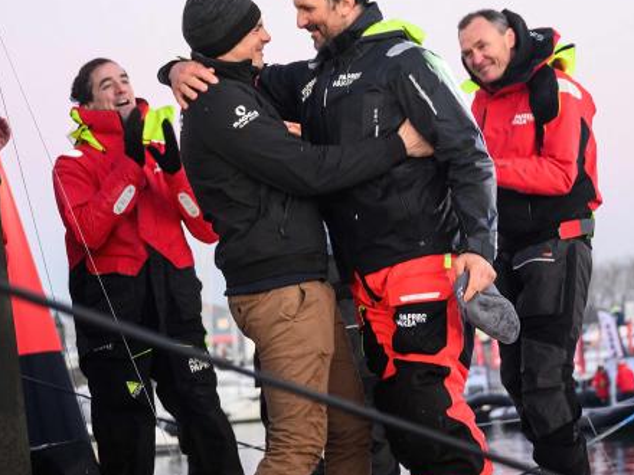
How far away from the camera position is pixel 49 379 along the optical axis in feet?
19.8

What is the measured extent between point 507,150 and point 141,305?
141 cm

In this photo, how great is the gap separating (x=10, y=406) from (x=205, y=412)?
107 centimetres

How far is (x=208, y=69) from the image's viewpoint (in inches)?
158

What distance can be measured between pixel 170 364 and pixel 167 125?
87 cm

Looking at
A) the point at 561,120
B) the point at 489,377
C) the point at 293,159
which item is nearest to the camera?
the point at 293,159

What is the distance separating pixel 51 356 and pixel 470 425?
9.06 ft

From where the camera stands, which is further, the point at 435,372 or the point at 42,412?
the point at 42,412

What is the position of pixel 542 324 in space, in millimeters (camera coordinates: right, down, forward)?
(776, 300, 5011)

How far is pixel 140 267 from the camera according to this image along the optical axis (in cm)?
523

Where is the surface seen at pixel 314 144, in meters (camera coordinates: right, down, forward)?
(-0.01, -0.26, 4.12)

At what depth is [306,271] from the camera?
155 inches

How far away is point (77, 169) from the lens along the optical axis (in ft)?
17.7

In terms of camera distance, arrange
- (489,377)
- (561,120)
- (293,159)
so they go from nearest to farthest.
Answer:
(293,159) < (561,120) < (489,377)

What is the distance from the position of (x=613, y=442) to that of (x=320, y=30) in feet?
109

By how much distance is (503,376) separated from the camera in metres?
5.25

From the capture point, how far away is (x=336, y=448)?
4042 mm

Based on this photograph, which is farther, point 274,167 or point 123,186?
point 123,186

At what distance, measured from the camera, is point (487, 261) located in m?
3.81

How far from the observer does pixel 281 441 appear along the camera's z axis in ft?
12.5

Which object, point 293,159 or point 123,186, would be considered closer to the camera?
point 293,159

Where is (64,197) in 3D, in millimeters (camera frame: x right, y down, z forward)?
(-911, -143, 5274)

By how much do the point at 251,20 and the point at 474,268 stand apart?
3.07 feet
